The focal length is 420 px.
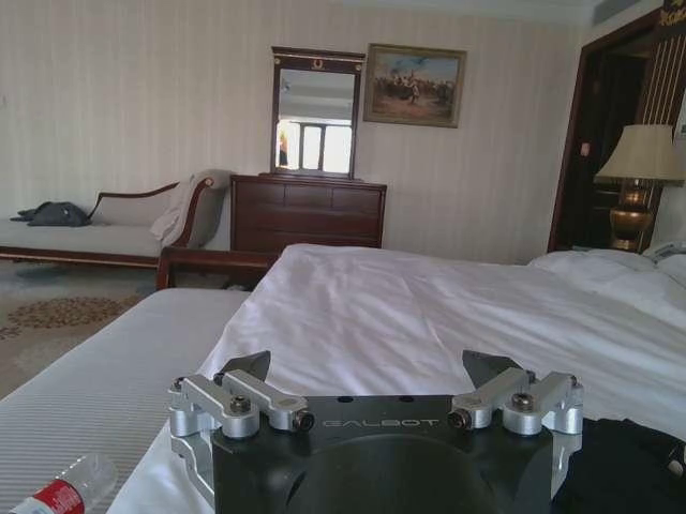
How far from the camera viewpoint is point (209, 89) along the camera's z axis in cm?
340.0

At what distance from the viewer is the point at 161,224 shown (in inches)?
120.58

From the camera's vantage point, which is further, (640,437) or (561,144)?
(561,144)

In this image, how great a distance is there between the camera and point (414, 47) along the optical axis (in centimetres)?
338.4

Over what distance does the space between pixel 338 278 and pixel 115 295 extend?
2.22m

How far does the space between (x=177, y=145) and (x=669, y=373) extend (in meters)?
3.55

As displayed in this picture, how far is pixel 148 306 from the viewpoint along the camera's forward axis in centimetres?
141.9

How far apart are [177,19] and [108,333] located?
3.04 metres

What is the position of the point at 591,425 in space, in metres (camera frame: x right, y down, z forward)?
(0.323, 0.213, 0.549)

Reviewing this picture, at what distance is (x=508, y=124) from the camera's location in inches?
139.63

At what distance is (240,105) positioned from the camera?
3.43 metres

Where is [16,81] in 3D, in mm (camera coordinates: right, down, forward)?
(-2590, -1434, 3328)

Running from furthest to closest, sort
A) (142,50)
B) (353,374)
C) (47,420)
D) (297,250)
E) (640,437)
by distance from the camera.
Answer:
(142,50) > (297,250) > (47,420) > (353,374) > (640,437)

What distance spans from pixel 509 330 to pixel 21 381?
189.2 centimetres

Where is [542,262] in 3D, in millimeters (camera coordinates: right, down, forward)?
(855, 0, 1813)

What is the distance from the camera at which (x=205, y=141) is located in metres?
3.48

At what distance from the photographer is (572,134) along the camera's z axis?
3432 mm

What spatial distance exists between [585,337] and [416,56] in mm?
3116

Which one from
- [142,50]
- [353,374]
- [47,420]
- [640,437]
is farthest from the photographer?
[142,50]

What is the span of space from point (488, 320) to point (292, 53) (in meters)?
3.00

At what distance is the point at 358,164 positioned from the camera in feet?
11.70

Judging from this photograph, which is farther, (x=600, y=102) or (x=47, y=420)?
(x=600, y=102)
